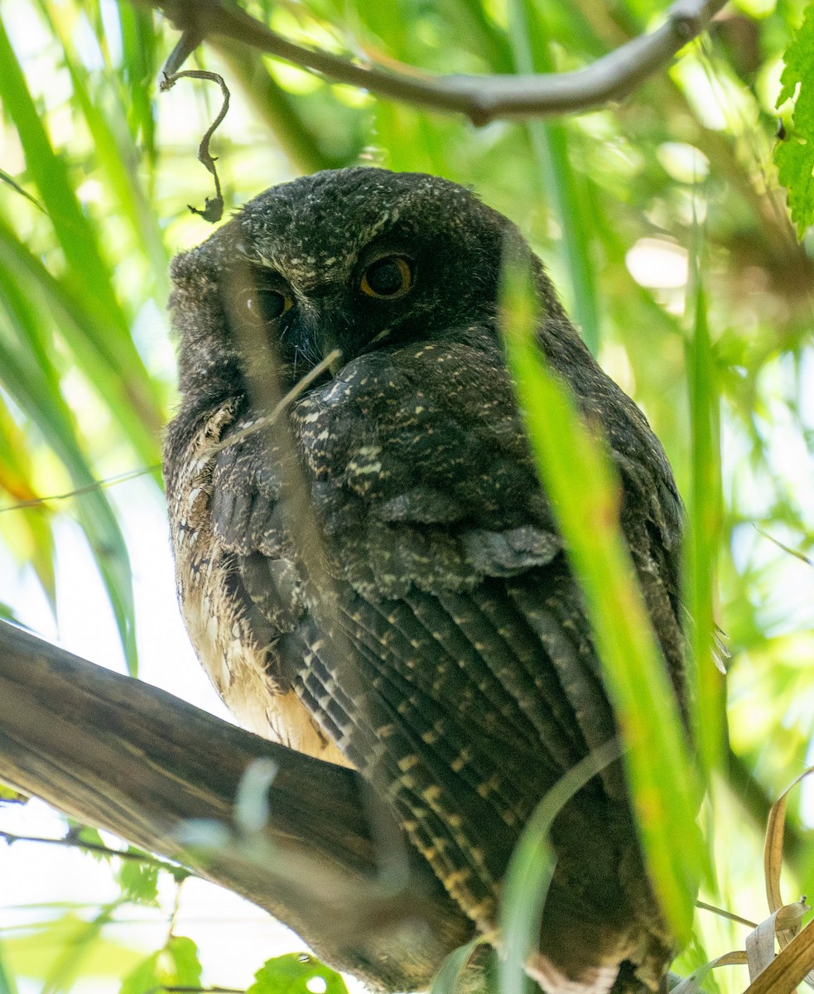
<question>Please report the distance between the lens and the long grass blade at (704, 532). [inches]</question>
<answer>14.7</answer>
